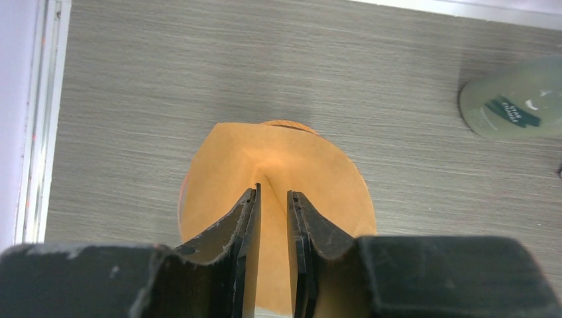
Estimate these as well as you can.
Input: Check whether the distance from the camera to point [122, 109] is below 280 mm. Answer in JSON.
Output: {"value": false}
Input: Say whether point [256, 173] is located less than 89 mm from the camera that shot this. Answer in JSON.
Output: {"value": false}
Input: From the camera, how far is point [208, 67], in millimetres? Answer in JSON.
Output: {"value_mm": 384}
Input: Which sits further from the lens, point [268, 132] or point [154, 20]? Answer in JSON.
Output: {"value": "point [154, 20]"}
Input: Compared with point [276, 150], is point [50, 240] closer to the camera? Answer in JSON.
Output: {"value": false}
